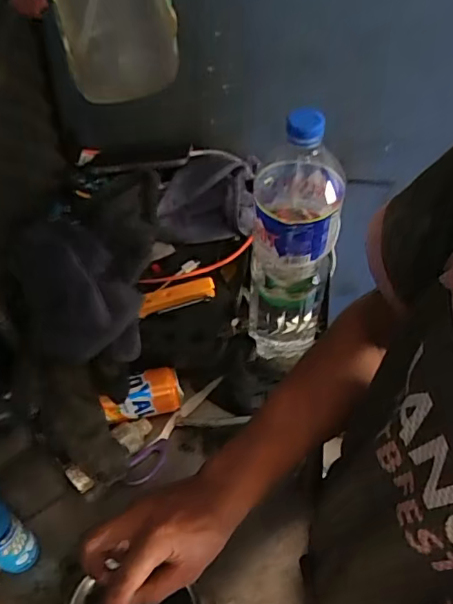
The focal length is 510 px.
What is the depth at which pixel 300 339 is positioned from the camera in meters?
0.68

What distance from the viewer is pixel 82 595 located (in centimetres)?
47.8

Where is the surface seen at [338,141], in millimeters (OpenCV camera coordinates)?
(157, -214, 804)

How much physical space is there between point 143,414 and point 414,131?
0.59 meters

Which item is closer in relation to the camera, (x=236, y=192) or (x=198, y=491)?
(x=198, y=491)

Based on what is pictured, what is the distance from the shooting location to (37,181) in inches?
30.00

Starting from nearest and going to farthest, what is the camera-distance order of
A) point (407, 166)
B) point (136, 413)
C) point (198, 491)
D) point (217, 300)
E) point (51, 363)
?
point (198, 491), point (51, 363), point (136, 413), point (217, 300), point (407, 166)

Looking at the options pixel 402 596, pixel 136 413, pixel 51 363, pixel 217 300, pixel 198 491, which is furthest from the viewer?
pixel 217 300

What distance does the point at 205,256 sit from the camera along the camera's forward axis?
0.71 metres

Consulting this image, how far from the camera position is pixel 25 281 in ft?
1.83

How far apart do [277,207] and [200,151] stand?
266 mm

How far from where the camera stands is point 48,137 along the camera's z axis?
0.78m

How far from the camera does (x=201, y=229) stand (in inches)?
29.65

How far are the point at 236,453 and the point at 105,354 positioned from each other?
0.23 m

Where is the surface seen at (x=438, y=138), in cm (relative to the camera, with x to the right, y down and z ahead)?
(32.4, -23.4, 87.6)

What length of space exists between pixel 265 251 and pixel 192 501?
0.28 meters

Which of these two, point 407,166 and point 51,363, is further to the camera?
point 407,166

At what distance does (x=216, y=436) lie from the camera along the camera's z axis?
23.90 inches

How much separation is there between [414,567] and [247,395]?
362 mm

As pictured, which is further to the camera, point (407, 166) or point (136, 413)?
point (407, 166)

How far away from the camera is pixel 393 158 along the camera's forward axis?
0.86 m

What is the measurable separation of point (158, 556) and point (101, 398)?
0.27 m

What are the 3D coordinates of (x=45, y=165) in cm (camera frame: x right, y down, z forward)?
(-26.0, -18.2, 78.8)
